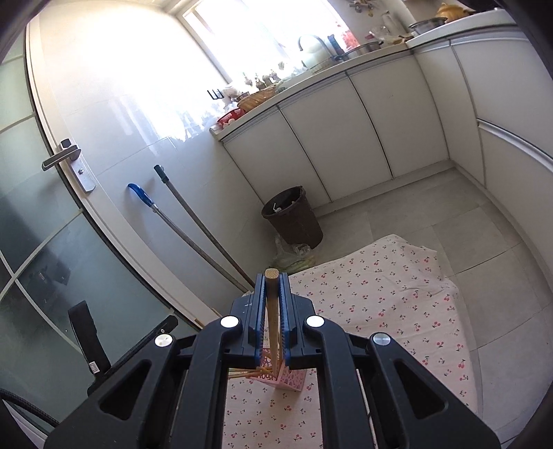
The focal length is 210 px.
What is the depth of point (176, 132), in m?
0.881
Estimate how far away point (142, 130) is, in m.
0.701
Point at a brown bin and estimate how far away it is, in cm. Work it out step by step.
Position in the image: (294, 222)
Opposite edges: (275, 229), (313, 213)
Size in the image = sqrt((313 - 275)**2 + (229 - 213)**2) = 41 px
True size ~ 21.4 cm
Distance = focal length * true size / size in the image = 210 * 21.4 / 41 = 109.6 cm
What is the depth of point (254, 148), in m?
1.147
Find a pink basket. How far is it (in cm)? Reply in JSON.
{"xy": [290, 379], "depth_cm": 32.8}
